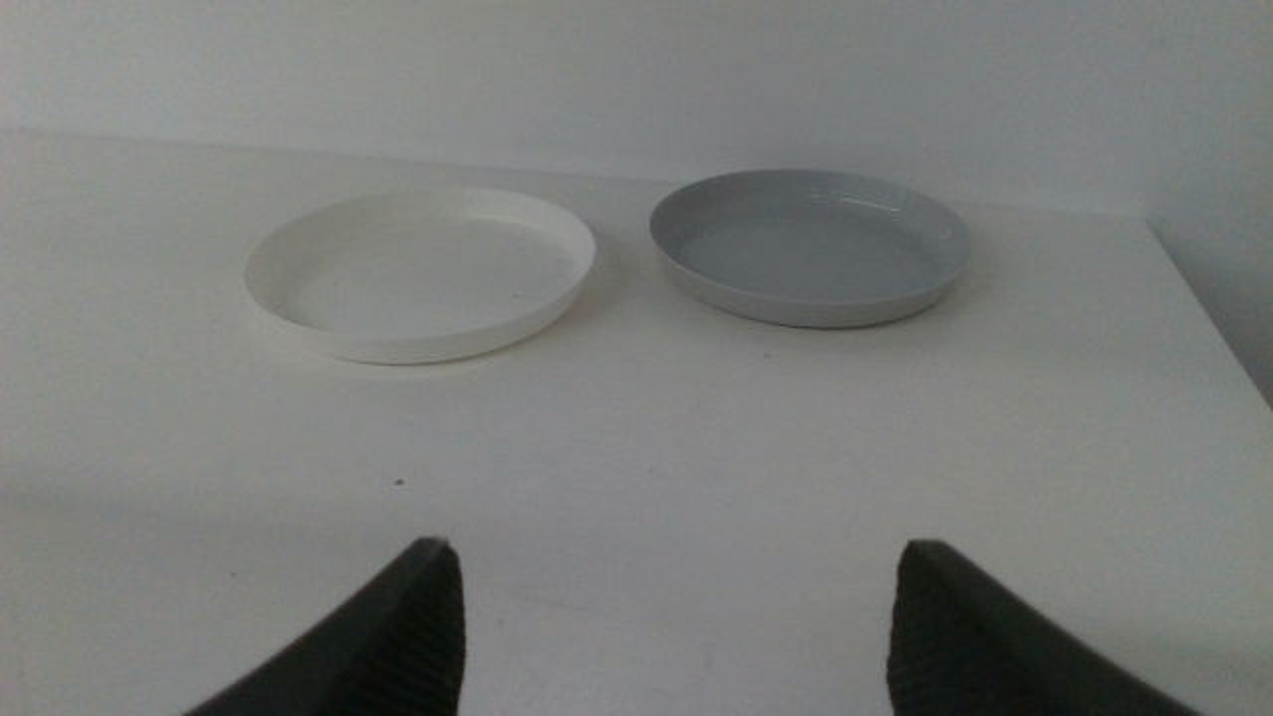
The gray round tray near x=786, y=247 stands 0.02 metres high.
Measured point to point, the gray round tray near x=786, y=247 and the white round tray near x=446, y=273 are 0.20 metres apart.
